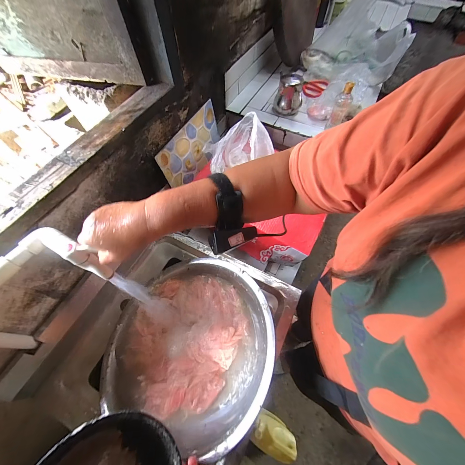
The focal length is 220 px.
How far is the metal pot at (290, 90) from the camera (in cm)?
75.5
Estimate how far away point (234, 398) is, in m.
0.42
